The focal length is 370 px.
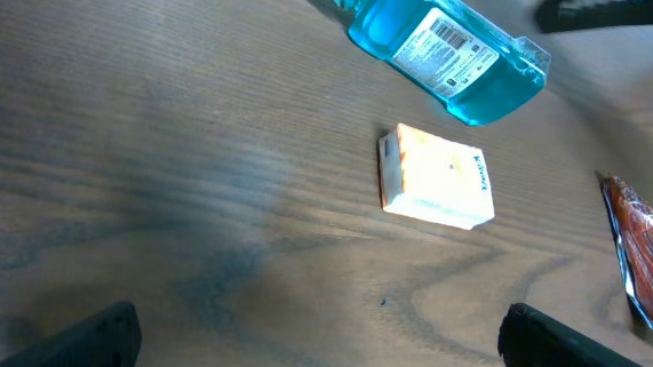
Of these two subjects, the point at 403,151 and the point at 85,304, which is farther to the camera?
the point at 403,151

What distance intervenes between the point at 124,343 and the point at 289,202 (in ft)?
0.40

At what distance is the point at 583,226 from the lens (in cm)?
32.7

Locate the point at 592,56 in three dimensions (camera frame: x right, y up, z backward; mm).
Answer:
(353, 168, -501)

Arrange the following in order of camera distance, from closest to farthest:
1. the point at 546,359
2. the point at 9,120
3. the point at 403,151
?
the point at 546,359 → the point at 9,120 → the point at 403,151

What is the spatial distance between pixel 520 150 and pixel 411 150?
159 millimetres

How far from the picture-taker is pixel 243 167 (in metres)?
0.20

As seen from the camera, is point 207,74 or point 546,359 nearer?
point 546,359

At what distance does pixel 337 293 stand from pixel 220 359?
0.219ft

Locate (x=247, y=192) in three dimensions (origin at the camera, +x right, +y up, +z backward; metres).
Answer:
(-0.041, -0.005, -0.194)

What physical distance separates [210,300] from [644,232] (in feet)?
1.20

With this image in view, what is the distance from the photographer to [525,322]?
0.271 feet

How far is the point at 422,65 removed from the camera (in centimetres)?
27.9

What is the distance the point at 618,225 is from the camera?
0.34 metres

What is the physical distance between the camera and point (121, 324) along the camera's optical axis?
8.7 centimetres

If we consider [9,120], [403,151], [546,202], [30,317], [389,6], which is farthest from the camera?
[546,202]

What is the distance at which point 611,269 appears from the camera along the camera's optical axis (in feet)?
1.05

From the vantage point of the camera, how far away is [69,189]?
0.16 metres

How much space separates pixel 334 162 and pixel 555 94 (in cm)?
31.2

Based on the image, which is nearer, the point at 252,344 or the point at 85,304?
the point at 85,304

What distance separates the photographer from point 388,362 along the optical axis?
190 mm

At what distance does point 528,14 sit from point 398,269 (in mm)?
410

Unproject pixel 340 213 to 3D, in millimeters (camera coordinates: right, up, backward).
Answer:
(8, -17, -215)
